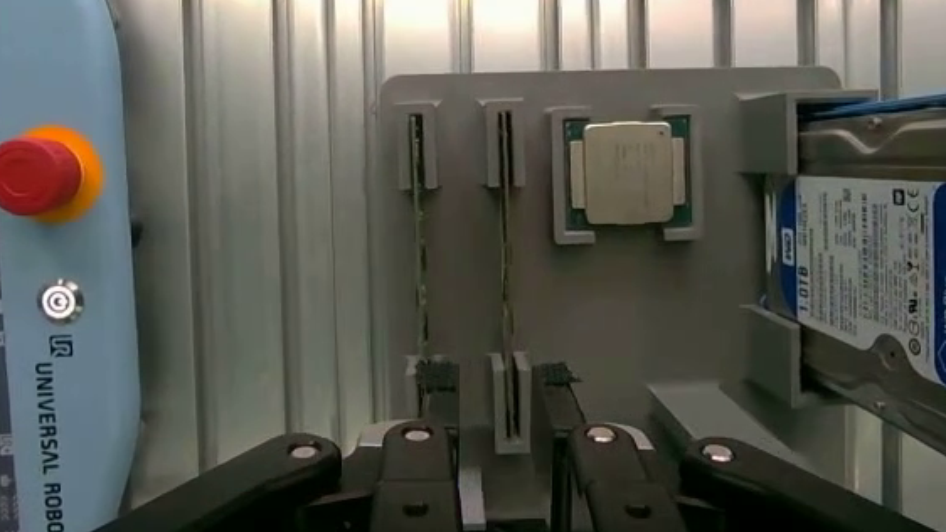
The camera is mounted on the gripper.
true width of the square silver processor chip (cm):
3.8
